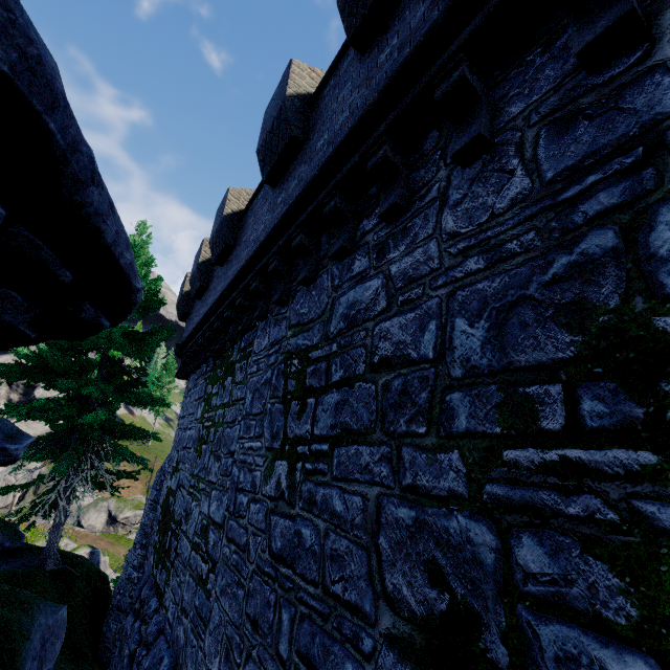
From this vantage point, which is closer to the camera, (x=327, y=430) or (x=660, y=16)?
(x=660, y=16)

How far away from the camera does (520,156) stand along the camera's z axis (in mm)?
2594

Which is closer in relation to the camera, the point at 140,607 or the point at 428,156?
the point at 428,156

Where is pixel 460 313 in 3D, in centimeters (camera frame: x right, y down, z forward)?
(101, -17, 271)

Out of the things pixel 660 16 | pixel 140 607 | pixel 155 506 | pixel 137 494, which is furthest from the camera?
pixel 137 494

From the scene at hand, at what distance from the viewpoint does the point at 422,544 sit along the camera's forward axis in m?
2.47

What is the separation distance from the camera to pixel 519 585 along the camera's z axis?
1.88 meters

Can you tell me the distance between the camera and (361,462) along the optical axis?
129 inches

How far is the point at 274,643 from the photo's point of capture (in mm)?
3756

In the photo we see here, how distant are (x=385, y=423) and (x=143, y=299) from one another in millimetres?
13617

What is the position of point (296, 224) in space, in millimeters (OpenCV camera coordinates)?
(-615, -1779, 5395)

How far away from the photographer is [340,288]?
452 cm

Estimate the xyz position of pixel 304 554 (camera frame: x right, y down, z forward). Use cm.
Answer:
(-34, 243, 371)

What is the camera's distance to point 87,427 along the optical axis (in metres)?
11.3

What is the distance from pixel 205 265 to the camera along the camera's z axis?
11570 millimetres

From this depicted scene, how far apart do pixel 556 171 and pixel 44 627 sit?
906 centimetres

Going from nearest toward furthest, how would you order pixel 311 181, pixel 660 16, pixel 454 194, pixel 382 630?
pixel 660 16
pixel 382 630
pixel 454 194
pixel 311 181

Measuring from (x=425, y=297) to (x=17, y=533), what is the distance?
16623mm

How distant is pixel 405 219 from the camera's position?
3.66 m

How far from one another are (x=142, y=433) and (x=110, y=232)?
1242cm

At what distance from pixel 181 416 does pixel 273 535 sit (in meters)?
9.51

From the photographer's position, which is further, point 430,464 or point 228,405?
point 228,405

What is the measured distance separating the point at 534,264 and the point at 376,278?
1.81 meters
